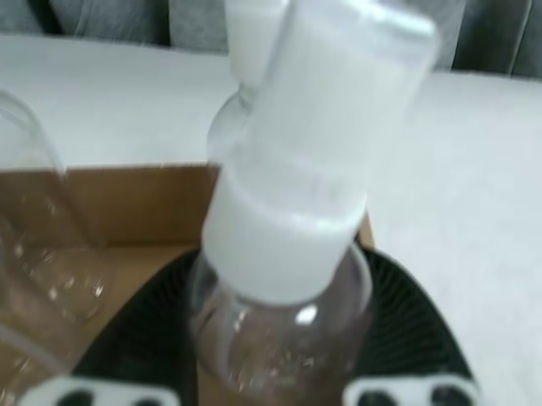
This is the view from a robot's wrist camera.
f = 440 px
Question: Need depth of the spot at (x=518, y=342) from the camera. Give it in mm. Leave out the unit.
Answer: 168

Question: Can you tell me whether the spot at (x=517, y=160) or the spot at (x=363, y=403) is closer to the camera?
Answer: spot at (x=363, y=403)

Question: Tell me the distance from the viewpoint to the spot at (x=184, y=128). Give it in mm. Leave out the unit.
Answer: 265

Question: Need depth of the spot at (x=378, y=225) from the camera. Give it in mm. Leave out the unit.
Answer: 210

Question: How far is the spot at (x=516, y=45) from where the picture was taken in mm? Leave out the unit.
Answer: 267

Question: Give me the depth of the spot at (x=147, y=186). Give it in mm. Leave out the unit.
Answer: 169

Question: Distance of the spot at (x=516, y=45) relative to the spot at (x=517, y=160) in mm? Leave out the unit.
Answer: 85

